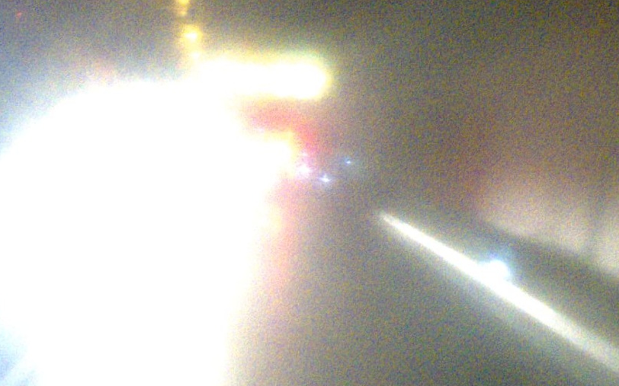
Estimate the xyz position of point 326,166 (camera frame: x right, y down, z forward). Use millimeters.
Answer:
(1102, -1617, 77173)

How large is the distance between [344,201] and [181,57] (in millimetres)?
13282

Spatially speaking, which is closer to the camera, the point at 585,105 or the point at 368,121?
the point at 585,105

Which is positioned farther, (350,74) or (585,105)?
(350,74)

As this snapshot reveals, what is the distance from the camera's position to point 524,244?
1583 cm

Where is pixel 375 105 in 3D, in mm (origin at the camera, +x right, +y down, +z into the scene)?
(4153, -5221, 76867)

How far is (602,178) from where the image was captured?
13869 millimetres

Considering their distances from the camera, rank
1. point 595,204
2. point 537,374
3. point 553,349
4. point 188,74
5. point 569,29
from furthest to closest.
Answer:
point 188,74 > point 569,29 > point 595,204 > point 553,349 > point 537,374

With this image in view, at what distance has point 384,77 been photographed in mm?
76821

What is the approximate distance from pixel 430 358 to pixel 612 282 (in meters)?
4.14

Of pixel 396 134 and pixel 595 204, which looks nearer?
pixel 595 204

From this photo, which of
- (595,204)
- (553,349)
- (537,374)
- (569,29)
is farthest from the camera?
(569,29)

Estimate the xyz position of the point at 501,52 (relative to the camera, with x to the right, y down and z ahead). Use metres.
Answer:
(3.03, -2.13, 19.35)

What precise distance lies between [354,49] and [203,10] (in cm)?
963

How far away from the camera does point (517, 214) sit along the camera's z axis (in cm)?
1713

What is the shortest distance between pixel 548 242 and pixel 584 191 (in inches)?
50.2

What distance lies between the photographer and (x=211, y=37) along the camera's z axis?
76196 mm

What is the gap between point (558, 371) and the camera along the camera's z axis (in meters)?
8.30

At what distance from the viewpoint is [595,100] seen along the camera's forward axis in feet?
46.5

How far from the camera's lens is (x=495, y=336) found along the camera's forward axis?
9.33m

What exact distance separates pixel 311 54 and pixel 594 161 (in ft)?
207

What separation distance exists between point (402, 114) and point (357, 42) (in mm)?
5167

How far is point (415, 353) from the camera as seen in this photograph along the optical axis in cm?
867
